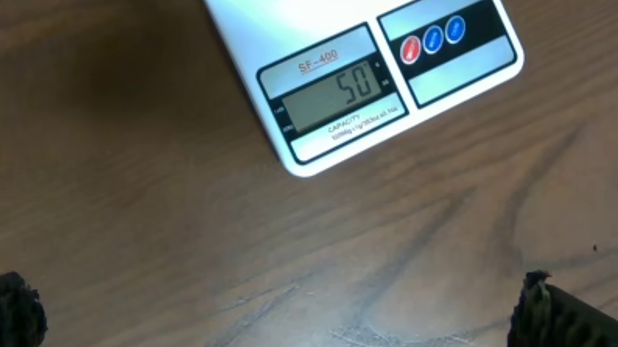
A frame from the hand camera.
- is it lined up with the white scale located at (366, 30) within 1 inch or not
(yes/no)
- no
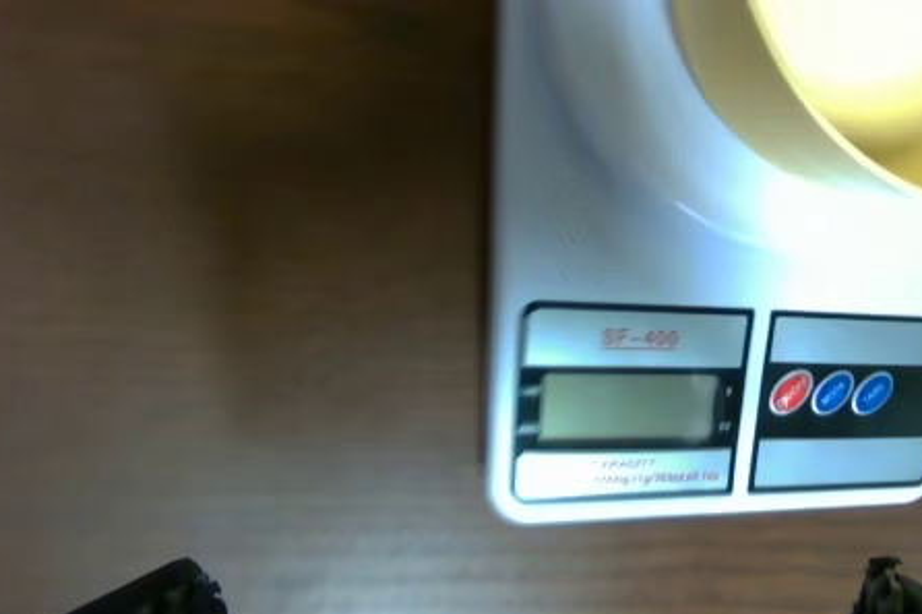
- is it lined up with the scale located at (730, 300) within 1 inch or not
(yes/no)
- no
